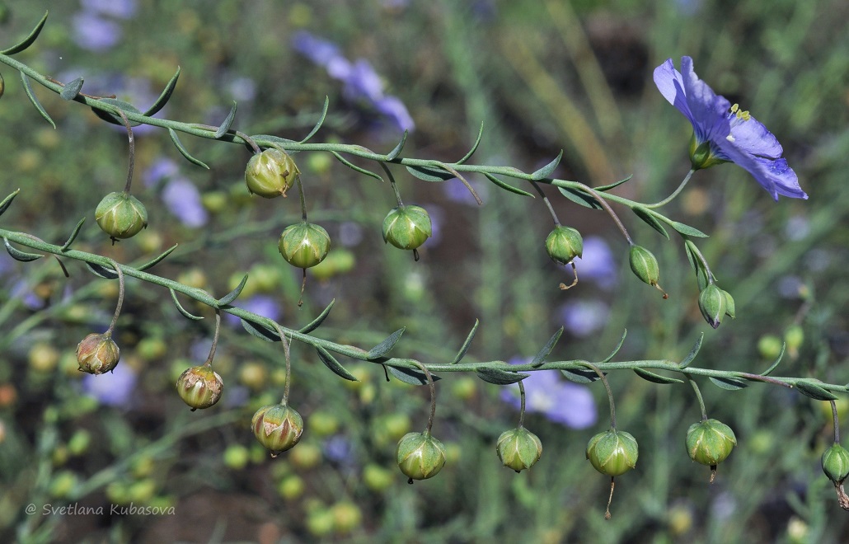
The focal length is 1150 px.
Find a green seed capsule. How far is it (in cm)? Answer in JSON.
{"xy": [270, 173], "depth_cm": 13.3}
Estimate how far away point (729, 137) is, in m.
0.147
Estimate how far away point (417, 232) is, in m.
0.140
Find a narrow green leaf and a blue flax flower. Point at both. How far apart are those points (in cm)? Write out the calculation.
Narrow green leaf: at (35, 99), depth ≈ 13.8 cm
Blue flax flower: at (726, 132), depth ≈ 14.3 cm
Difference across the image ≈ 8.4 cm
Depth difference = 14.3 − 13.8 = 0.5 cm
Straight-line distance = √(difference across the image² + depth difference²) = √(8.4² + 0.5²) = 8.4 cm
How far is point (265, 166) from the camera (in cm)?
13.3
